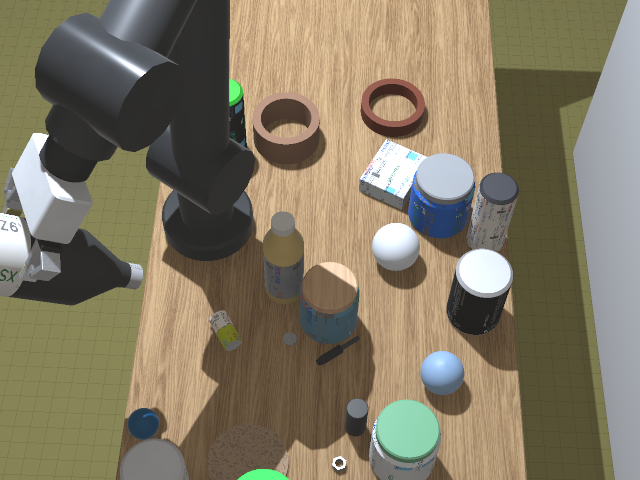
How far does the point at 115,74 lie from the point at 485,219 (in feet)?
2.012

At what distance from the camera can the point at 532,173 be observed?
2515 millimetres

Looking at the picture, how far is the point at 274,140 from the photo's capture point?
1505 mm

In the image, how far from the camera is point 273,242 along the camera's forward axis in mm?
1302

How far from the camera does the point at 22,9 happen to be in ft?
9.165

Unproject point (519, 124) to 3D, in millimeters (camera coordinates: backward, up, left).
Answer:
(-2600, 294, -508)

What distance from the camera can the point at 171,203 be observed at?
4.776 feet

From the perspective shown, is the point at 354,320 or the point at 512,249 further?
the point at 512,249

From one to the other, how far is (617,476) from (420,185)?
98.5cm

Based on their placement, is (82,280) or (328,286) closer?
(82,280)

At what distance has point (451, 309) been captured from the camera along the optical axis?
137.1cm

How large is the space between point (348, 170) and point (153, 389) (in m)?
0.446

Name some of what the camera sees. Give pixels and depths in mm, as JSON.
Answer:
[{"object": "bottle", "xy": [283, 259], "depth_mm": 1312}]

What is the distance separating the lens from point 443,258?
1454 mm

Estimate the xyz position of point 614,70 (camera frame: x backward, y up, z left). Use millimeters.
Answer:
(-2206, 366, -636)

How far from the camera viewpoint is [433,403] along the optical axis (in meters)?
1.331

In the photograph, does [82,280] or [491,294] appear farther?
[491,294]

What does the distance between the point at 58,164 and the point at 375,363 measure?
1.754ft
